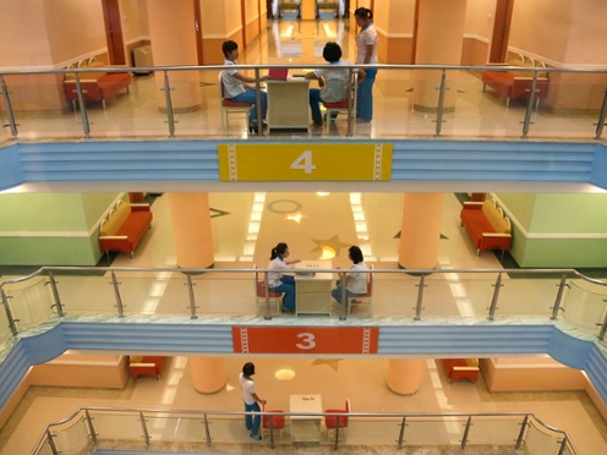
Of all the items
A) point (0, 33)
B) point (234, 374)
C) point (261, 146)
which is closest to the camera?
point (261, 146)

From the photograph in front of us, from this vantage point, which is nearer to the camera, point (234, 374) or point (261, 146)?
point (261, 146)

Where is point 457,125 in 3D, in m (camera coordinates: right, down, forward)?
(2.09, -1.39, 7.45)

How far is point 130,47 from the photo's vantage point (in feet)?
48.1

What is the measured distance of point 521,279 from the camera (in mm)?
8210

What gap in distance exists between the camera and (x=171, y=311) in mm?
8200

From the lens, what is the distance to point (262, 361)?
12137 millimetres

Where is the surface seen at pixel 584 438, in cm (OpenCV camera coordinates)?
(529, 398, 1032)

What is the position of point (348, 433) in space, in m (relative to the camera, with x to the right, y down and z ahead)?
(0.77, 3.58, 9.46)

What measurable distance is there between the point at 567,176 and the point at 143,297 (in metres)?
6.33

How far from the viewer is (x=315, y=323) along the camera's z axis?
794 cm

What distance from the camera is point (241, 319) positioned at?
806cm

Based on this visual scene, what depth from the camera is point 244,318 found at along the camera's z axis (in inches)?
318

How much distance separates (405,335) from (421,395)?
377 centimetres

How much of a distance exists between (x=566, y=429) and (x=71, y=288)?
9.33 m

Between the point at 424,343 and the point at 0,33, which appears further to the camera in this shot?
the point at 0,33

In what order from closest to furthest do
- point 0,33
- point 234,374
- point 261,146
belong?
1. point 261,146
2. point 0,33
3. point 234,374

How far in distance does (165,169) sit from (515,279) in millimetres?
5353

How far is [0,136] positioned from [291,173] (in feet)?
13.2

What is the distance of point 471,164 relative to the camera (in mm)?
7360

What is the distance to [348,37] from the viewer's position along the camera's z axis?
2760 centimetres

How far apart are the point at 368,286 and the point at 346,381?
4440mm

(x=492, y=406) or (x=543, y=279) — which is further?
(x=492, y=406)
